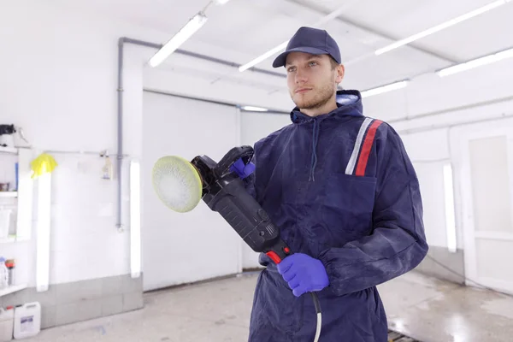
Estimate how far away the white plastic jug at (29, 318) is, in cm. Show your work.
Opposite edges: (27, 302), (27, 337)
Real span ≈ 29.5 cm
Span in the image = 337 − 302 = 35 px
Focal length ≈ 320 px
Depth = focal length × real span ÷ span in the image = 320 × 29.5 ÷ 35 = 269.7 cm
